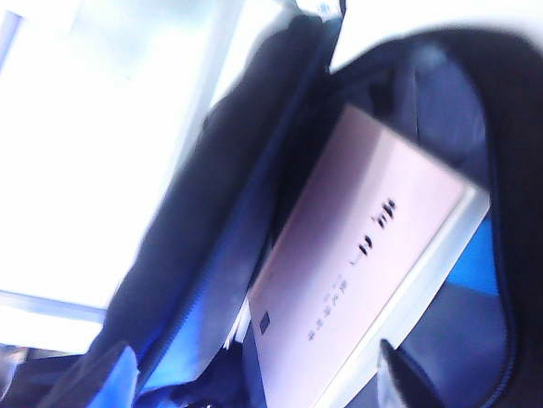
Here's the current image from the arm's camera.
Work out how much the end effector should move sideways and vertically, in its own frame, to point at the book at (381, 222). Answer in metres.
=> 0.059 m to the right, 0.078 m down.
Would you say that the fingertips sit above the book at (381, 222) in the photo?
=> No.
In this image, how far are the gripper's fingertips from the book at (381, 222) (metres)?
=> 0.182 m.
